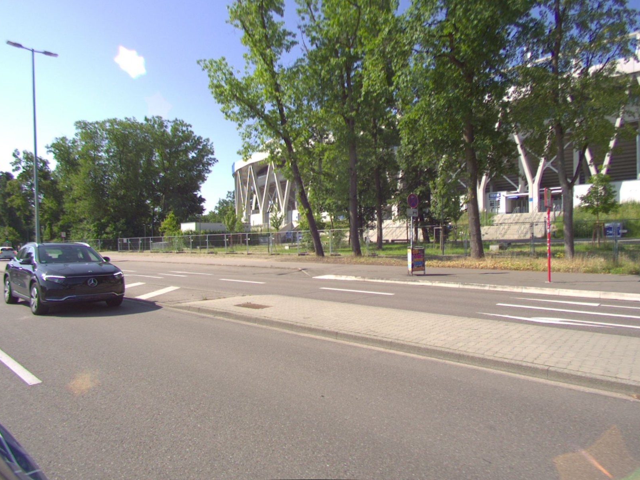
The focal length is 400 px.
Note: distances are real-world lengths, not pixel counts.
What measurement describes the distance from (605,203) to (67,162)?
80.9m

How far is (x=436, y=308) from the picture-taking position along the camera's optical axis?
951cm

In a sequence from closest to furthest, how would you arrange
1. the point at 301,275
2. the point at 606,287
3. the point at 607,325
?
1. the point at 607,325
2. the point at 606,287
3. the point at 301,275

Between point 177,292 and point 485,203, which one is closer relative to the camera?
point 177,292

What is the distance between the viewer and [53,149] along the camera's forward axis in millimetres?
70624

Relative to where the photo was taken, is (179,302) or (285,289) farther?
(285,289)

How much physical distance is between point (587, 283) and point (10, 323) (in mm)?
15490

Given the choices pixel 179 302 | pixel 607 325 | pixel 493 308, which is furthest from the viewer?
pixel 179 302

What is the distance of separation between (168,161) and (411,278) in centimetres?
7207

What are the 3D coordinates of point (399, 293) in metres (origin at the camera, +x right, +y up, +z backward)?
(2.49, -1.62, -12.55)

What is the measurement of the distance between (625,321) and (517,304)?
8.26ft

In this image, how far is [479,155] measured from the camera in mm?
22416

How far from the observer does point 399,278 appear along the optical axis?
16045mm

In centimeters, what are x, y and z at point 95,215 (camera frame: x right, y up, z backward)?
(-3812, 414, -6755)

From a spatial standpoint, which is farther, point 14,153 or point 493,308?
point 14,153

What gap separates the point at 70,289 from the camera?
9818 mm

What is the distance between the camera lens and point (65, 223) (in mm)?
74204

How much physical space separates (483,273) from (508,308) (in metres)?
7.49

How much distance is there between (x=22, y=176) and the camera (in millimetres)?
78741

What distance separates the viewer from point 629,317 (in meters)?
7.96

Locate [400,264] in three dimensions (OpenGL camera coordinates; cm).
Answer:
(438, -128, -2167)

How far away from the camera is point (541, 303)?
9.97 metres

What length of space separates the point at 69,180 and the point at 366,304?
3205 inches
